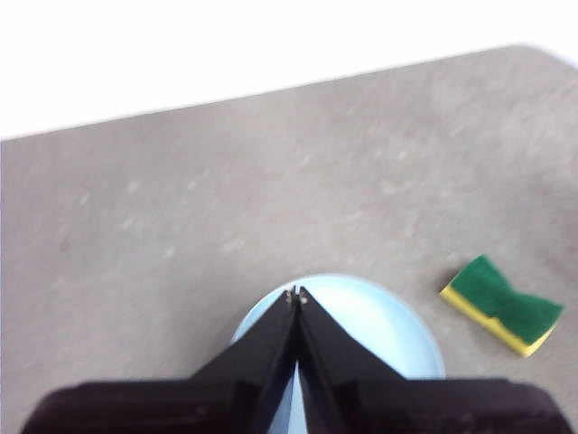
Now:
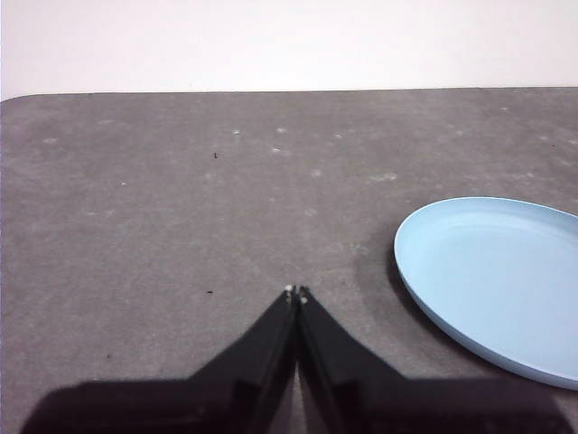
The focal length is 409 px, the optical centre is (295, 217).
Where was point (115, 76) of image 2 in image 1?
out of view
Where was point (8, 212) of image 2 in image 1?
out of view
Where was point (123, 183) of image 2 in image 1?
out of view
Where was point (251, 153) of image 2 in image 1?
[104, 230]
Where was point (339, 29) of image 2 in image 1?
[178, 48]
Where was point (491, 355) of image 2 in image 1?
out of view
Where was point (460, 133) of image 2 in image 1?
[306, 160]
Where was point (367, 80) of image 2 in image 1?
[220, 90]
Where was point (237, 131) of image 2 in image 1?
[87, 197]
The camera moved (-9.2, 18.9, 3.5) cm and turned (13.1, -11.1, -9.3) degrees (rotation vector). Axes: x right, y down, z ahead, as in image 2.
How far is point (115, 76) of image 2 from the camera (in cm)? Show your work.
Match in image 1: out of view, so can't triangulate
Estimated depth ~ 68.7 cm
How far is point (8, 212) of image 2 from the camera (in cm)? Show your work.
Match in image 1: out of view, so can't triangulate
Estimated depth ~ 37.8 cm
